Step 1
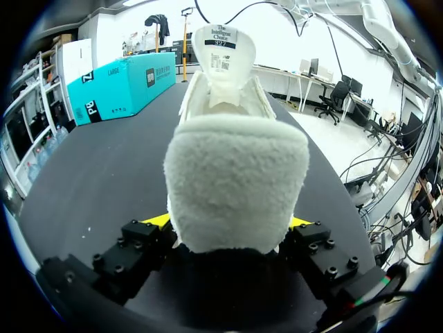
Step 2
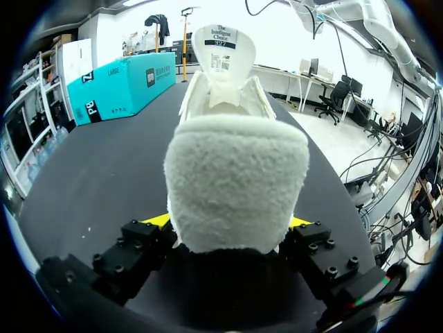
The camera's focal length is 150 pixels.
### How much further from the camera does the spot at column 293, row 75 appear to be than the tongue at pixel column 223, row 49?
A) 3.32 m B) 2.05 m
B

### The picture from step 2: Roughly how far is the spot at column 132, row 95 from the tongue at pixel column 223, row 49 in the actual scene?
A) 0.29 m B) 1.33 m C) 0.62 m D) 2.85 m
A

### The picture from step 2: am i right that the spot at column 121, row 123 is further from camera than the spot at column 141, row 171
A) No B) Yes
B

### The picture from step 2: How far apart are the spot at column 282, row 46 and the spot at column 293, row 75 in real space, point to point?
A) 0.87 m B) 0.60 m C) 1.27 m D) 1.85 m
A

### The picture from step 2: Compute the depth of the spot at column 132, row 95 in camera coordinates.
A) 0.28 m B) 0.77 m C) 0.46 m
A

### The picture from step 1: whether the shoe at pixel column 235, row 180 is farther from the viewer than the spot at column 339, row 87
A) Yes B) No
B

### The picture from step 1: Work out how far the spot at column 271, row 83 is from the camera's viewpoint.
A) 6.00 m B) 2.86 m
B

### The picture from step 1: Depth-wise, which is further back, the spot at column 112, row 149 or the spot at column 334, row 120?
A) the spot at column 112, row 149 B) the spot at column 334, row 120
B

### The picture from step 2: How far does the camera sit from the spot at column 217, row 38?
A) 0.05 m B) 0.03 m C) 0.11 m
C

